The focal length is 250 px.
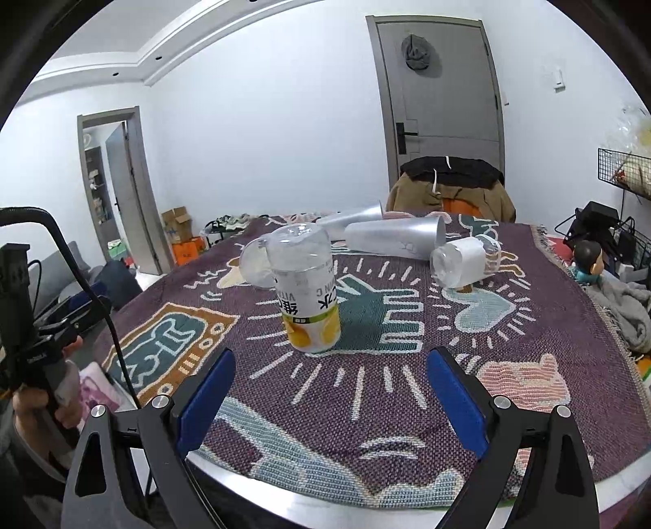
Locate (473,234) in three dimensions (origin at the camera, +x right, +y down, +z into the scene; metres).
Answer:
(0.332, -0.103, 0.502)

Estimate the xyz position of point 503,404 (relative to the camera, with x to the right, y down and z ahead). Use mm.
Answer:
(59, 42, 62)

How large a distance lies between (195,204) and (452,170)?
7.579 feet

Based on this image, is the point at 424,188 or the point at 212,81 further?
the point at 212,81

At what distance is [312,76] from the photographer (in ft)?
4.566

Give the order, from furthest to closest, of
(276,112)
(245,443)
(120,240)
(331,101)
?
(120,240) > (276,112) > (331,101) > (245,443)

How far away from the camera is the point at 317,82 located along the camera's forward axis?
1.411 meters

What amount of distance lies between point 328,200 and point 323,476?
1.888m

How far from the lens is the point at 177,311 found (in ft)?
1.207

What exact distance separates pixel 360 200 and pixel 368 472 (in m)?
1.831

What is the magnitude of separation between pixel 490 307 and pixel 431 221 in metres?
0.164

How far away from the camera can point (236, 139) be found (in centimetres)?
177.7

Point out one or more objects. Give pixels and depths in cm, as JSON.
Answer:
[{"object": "patterned rug", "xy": [528, 326], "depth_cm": 23.4}]

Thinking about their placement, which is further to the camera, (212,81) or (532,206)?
(212,81)

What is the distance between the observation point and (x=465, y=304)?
0.977 ft

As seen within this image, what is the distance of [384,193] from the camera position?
1730mm

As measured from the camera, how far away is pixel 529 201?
1045 millimetres

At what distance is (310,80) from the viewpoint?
1411 millimetres
